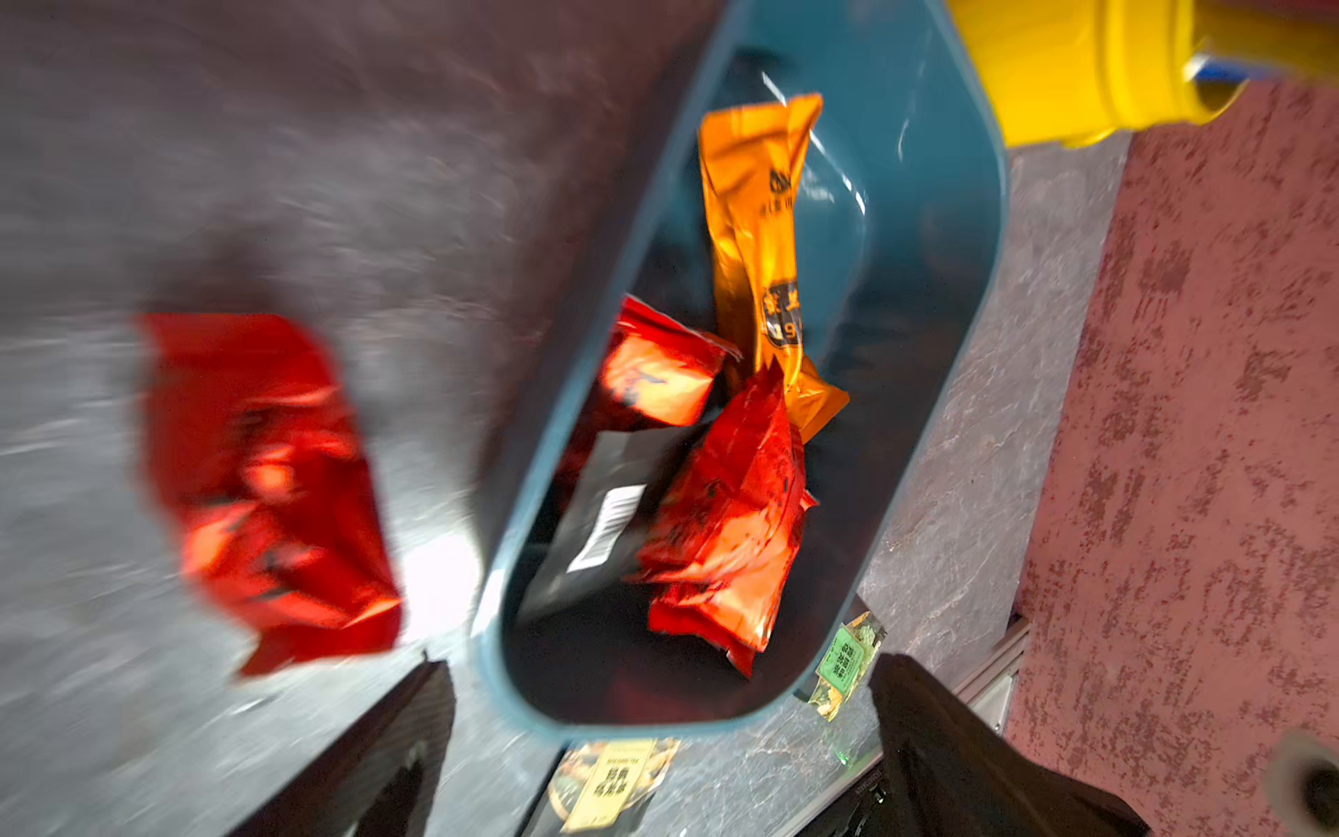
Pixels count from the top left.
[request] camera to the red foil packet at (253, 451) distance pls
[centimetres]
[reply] 11.0 centimeters
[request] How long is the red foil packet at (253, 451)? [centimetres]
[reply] 8.5 centimeters
